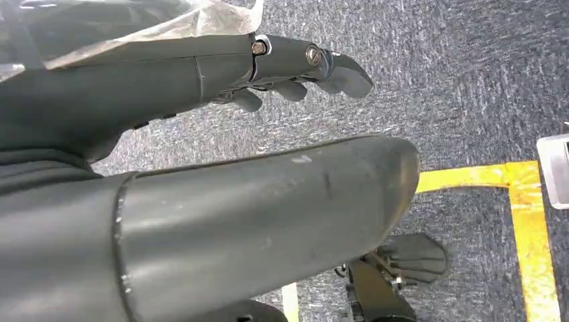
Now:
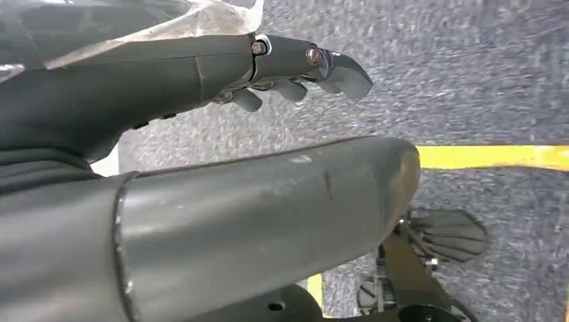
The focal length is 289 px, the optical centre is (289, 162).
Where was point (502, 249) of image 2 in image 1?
[462, 266]
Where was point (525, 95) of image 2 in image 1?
[455, 125]
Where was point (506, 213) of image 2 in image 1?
[459, 231]
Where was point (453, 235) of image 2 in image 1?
[418, 258]
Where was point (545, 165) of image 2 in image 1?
[483, 183]
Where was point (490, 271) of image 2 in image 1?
[455, 289]
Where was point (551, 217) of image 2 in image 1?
[496, 230]
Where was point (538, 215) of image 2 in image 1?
[485, 228]
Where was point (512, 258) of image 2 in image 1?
[472, 273]
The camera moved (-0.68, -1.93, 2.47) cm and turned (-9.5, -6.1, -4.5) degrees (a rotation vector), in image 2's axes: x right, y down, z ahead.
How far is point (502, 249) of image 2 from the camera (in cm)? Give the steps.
Match in image 1: (462, 266)
Lens distortion: small
With the camera's turn undone = (462, 266) rotated by (9.5, 6.1, 4.5) degrees = (489, 234)
Disparity in y = 234 − 249 = -15 px
Pixels from centre = 234 − 162 = 72 px
Depth = (focal length × move down − pixels from centre × move ahead) / disparity = (289 × (-1.93) − 72 × 2.47) / (-15) = (-557.77 − 177.84) / (-15) = -735.61 / (-15) = 49.0 cm
